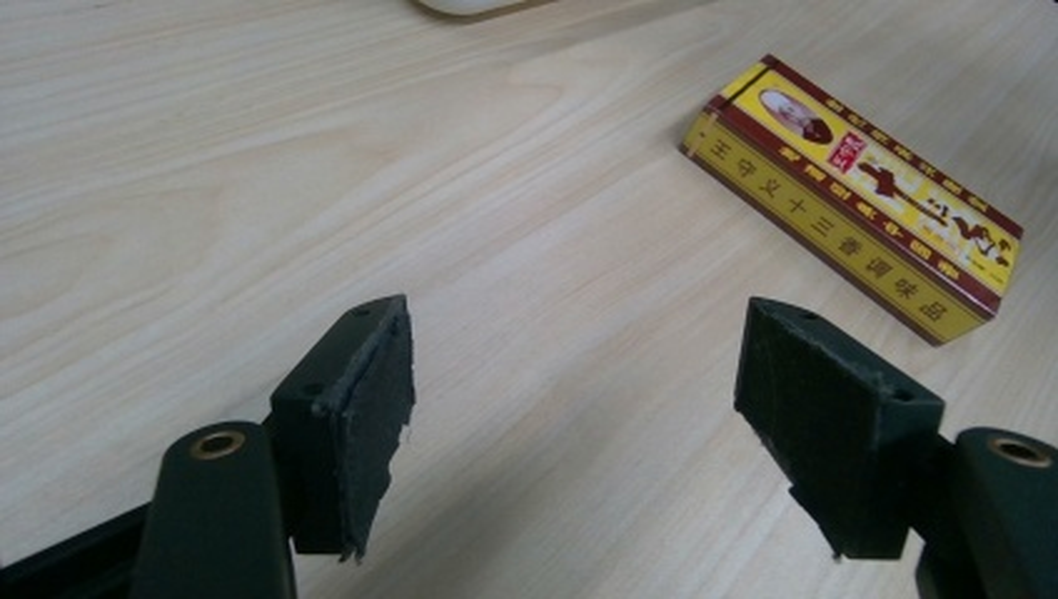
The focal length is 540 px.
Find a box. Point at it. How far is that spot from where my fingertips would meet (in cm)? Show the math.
Where the fingertips would meet: pixel (575, 335), depth ≈ 11.4 cm
Box: pixel (912, 238), depth ≈ 18.6 cm
Ahead = object depth − fingertip depth = 18.6 − 11.4 = 7.2 cm
Right of the fingertips ≈ 12.3 cm
Down from the fingertips ≈ -2.9 cm
Straight-line distance = √(ahead² + right² + down²) = √(7.2² + 12.3² + (-2.9)²) = 14.5 cm
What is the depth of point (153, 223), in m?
0.15
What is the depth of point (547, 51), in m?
0.23
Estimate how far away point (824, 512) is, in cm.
7.7
